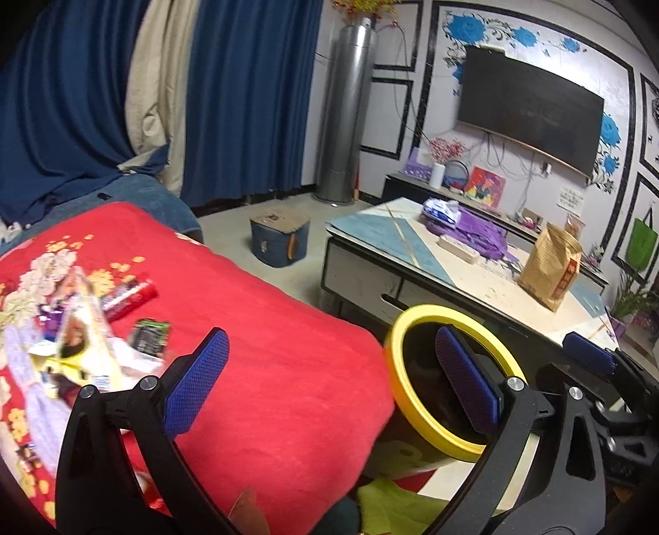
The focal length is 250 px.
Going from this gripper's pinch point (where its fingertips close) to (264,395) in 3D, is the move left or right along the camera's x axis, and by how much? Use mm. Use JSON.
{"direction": "left", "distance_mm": 53}

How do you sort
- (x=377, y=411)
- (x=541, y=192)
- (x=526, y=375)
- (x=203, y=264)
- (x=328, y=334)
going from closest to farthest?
(x=377, y=411), (x=328, y=334), (x=203, y=264), (x=526, y=375), (x=541, y=192)

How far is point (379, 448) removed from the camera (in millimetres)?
290

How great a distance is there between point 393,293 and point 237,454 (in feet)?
2.38

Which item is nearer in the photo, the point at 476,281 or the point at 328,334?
the point at 328,334

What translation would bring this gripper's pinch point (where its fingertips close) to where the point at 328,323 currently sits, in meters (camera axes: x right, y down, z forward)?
(-0.001, 0.035, 0.152)

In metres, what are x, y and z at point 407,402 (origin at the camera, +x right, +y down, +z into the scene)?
(0.081, 0.146, 0.226)

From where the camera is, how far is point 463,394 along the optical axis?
0.247 ft

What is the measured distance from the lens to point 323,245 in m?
1.67

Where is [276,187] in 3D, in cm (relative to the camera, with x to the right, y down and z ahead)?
(-48.0, -68.0, 219.7)

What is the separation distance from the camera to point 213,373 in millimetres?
90

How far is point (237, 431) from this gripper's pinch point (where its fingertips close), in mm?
117

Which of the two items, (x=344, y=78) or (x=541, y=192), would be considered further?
(x=344, y=78)

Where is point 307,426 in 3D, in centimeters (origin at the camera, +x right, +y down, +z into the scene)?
(-1.7, 12.7, 16.7)

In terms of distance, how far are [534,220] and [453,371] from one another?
2153 mm

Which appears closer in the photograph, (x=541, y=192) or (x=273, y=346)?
(x=273, y=346)

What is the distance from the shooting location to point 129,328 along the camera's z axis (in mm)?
208

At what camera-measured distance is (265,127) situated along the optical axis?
1.79m

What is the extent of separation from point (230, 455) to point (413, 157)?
7.695 feet

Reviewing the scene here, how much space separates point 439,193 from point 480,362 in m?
1.85

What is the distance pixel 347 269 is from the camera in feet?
2.92

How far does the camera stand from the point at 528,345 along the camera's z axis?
526 millimetres

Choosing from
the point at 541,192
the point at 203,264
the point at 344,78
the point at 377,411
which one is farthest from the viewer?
the point at 344,78

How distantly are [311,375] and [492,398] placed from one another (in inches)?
6.89

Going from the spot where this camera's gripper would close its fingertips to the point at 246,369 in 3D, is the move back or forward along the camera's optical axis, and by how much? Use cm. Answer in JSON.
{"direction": "forward", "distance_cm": 7.2}

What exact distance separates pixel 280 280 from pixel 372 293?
22.58 inches

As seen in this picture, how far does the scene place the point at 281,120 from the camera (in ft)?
6.13
